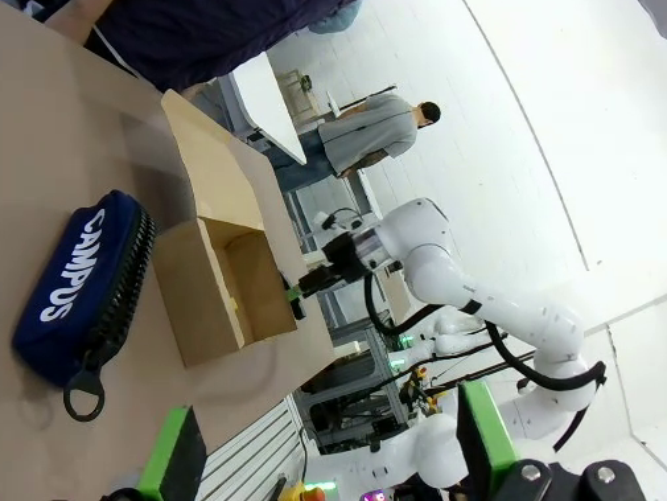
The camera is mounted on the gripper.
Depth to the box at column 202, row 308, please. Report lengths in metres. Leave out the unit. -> 0.592
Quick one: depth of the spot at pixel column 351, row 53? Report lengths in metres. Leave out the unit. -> 4.386
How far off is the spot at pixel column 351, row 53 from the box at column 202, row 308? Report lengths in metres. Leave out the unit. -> 4.295
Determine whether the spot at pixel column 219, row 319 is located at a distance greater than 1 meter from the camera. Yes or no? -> No
